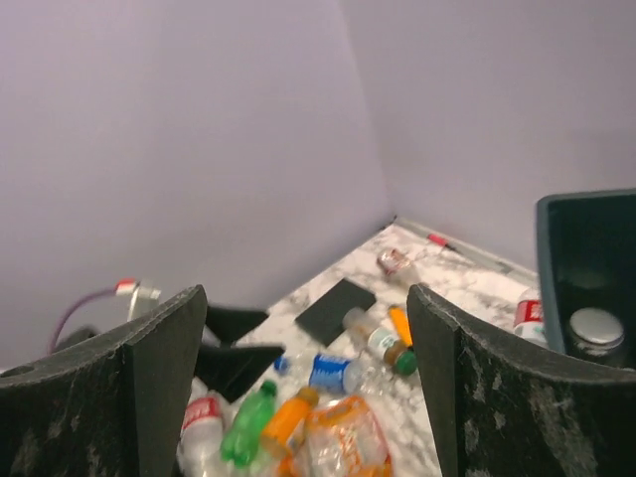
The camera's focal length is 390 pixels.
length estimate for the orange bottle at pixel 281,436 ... 126 mm
